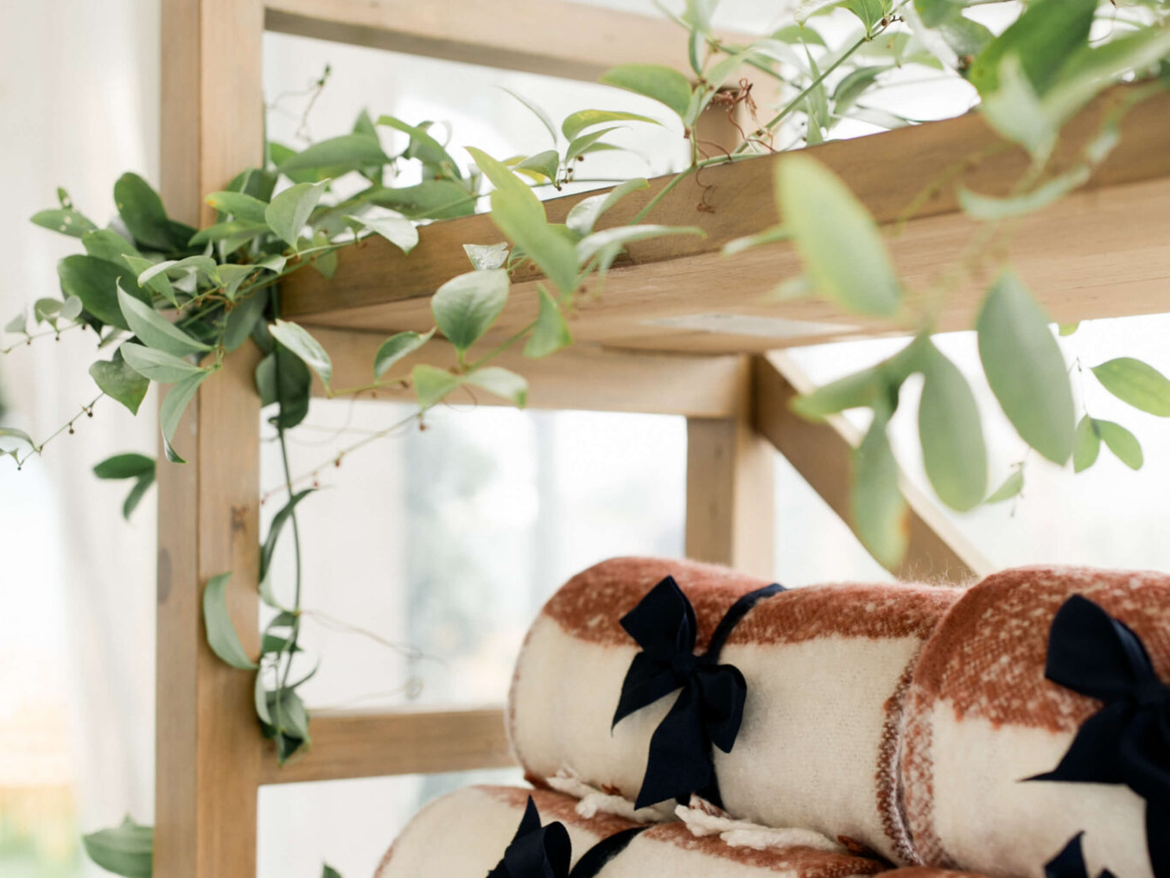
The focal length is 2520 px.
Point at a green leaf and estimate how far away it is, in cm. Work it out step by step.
Location: (1027, 367)
Edge pixels: (996, 278), (1060, 462)
Apparent size = sqrt((1060 - 996)^2 + (462 - 278)^2) = 195 px
Actual size ≈ 8.7 cm
Depth = focal length * actual size / apparent size = 2520 * 8.7 / 195 = 112.4 cm
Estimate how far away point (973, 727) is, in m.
1.364
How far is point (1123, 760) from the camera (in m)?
1.246
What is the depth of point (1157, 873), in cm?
126.1
